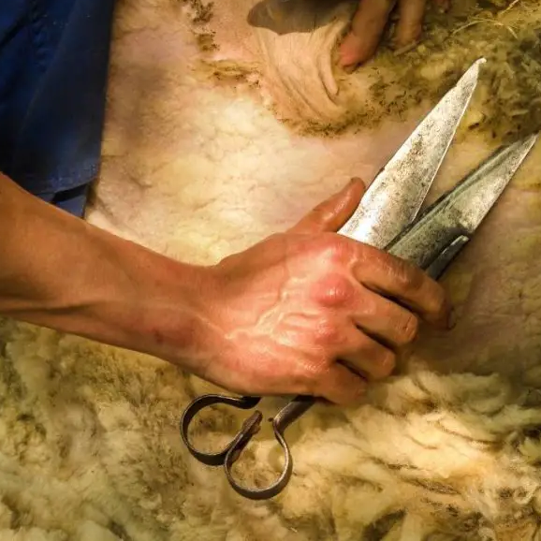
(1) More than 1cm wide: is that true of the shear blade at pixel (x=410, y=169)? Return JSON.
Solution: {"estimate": true}
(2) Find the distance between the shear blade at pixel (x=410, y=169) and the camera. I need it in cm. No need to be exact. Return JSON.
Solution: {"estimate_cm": 70}
